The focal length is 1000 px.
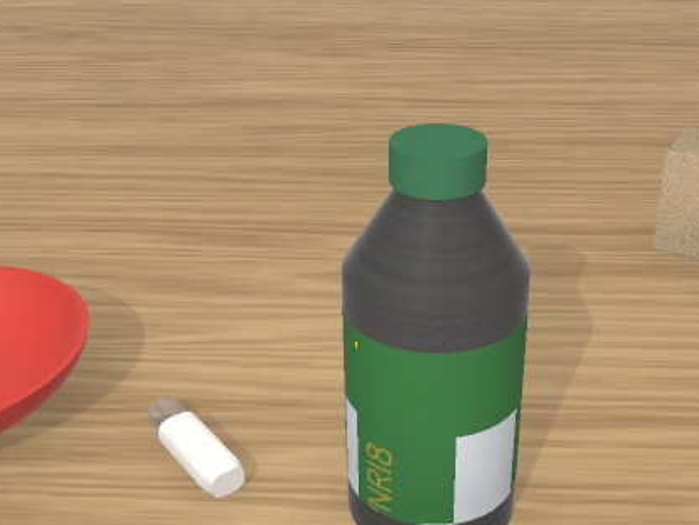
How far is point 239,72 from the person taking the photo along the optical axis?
33.09 inches

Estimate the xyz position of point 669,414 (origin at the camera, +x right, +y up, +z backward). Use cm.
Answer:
(13.3, -6.3, -41.2)

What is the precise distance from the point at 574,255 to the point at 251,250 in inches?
6.95

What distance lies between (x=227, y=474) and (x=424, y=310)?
117 millimetres

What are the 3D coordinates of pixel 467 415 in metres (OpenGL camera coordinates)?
(0.038, -0.049, -0.316)

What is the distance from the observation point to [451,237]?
29.8 cm

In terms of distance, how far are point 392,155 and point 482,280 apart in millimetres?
46

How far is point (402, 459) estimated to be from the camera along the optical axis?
12.81 inches

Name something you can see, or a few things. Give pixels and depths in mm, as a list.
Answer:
- plug (196,449): 379 mm
- bottle (434,352): 303 mm

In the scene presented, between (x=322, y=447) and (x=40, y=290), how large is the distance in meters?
0.159

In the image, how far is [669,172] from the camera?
0.518 m

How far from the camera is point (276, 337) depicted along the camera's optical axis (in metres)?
0.471

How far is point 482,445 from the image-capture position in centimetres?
32.4

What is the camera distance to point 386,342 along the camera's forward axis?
0.308 m

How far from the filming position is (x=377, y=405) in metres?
0.321
